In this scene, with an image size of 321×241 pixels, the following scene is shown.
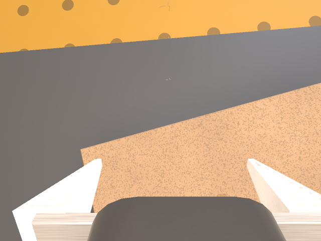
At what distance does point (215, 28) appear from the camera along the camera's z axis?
23.1 cm

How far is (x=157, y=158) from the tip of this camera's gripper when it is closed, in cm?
2.6

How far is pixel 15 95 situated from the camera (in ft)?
0.775

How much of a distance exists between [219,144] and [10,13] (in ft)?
0.781

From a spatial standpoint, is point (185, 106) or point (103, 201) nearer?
point (103, 201)

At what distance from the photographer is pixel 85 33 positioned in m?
0.239

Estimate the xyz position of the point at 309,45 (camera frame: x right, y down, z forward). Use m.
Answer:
(0.133, -0.067, 0.222)

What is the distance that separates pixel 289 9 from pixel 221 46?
7.1 centimetres

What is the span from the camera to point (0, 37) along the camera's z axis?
0.805 feet

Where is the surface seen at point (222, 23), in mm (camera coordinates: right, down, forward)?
(58, -90, 231)

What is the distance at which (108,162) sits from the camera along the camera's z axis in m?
0.187

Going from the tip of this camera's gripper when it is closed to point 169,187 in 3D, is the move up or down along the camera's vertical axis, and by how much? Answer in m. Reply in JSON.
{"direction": "down", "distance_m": 0.021}

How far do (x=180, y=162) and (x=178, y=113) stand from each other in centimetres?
5.4

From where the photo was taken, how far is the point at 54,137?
8.99 inches

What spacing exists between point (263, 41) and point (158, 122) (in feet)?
0.393

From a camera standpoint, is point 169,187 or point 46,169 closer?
point 169,187

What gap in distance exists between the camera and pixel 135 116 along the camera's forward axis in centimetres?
22.5

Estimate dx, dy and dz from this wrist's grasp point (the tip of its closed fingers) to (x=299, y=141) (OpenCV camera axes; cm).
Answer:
(9.1, -1.3, 1.8)

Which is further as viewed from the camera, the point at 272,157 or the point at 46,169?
the point at 46,169

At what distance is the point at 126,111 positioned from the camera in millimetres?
227

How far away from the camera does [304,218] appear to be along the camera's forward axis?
0.106 meters

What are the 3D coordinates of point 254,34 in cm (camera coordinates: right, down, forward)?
(8.6, -7.8, 22.7)

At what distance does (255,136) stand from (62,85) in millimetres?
176

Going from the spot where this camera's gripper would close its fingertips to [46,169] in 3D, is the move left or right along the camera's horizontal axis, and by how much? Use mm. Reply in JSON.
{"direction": "left", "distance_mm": 112}

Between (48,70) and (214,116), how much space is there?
0.532ft
